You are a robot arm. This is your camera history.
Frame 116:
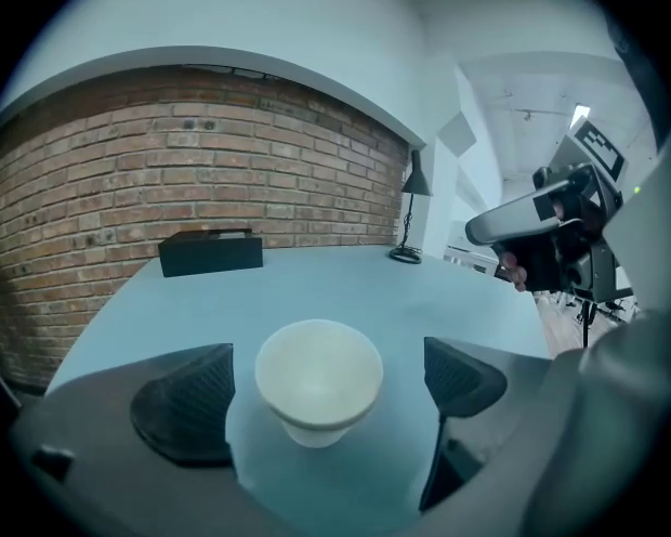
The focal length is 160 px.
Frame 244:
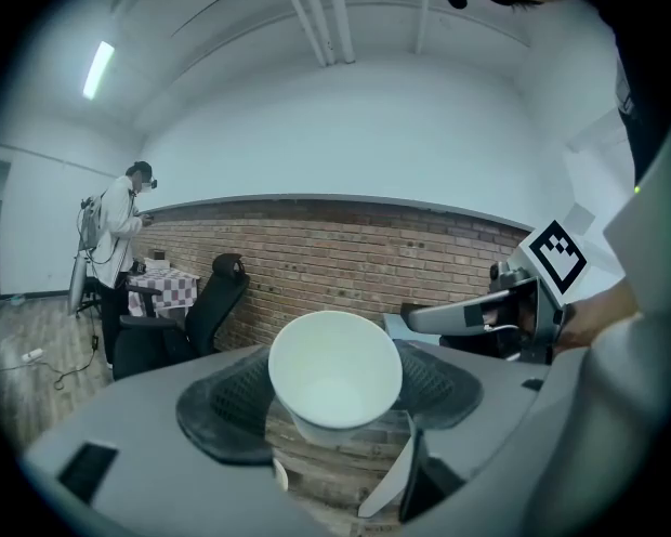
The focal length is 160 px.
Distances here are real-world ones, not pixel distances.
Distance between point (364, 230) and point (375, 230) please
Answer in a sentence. The distance of point (364, 230) from point (375, 230) is about 2.6 inches.
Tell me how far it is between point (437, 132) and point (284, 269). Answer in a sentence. The actual distance between point (437, 132) and point (284, 269) is close to 53.6 inches.
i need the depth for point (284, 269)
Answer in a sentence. The estimated depth of point (284, 269) from the camera is 43.0 inches.
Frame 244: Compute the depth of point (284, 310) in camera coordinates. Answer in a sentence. Point (284, 310) appears at a camera distance of 43.3 inches.
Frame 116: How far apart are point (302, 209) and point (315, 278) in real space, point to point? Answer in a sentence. Point (315, 278) lies at a distance from point (302, 209) of about 14.9 inches.
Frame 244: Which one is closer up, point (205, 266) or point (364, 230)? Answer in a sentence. Comparing how far point (205, 266) and point (364, 230) are from the camera, the nearer is point (364, 230).
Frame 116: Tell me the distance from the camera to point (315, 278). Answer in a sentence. The distance between the lens and point (315, 278) is 15.4 inches.
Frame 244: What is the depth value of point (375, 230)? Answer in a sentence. Point (375, 230) sits 38.4 inches from the camera.
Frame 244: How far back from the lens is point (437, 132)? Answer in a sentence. In camera coordinates, point (437, 132) has a depth of 29.2 inches.
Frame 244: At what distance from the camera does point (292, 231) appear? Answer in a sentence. From where the picture was taken, point (292, 231) is about 42.2 inches away.
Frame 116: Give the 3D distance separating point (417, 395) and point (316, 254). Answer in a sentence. The real-world distance between point (417, 395) and point (316, 254) is approximately 20.6 inches.
